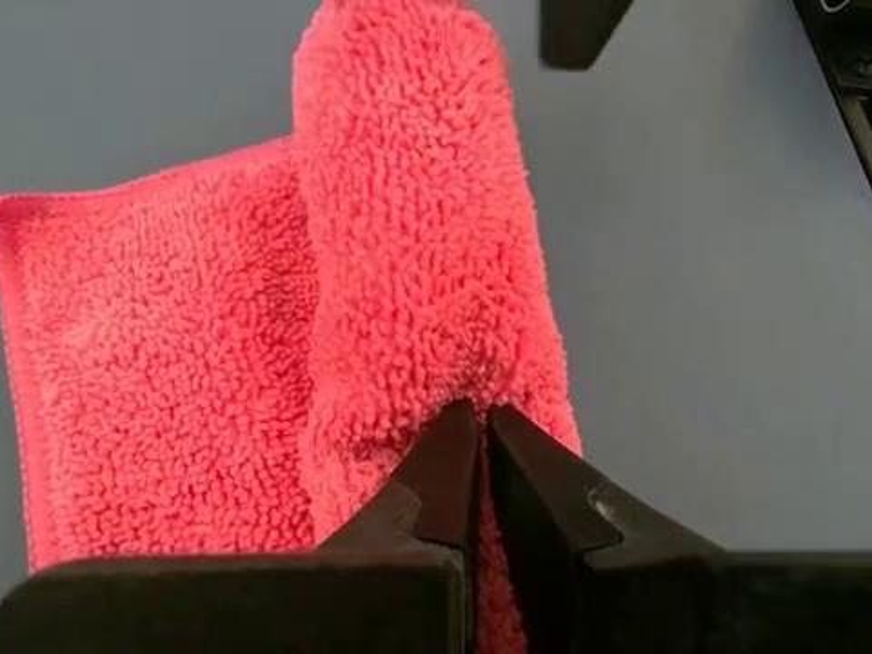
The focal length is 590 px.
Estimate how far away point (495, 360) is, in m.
0.102
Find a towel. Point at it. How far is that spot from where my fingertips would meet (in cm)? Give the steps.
Where the fingertips would meet: pixel (481, 434), depth ≈ 11.0 cm
Towel: pixel (262, 300), depth ≈ 13.2 cm
Forward = object depth − fingertip depth = 13.2 − 11.0 = 2.2 cm
Right of the fingertips ≈ -4.7 cm
Down from the fingertips ≈ -2.6 cm
Total distance = √(forward² + right² + down²) = √(2.2² + (-4.7)² + (-2.6)²) = 5.8 cm
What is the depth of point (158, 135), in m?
0.147
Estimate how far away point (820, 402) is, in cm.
13.5
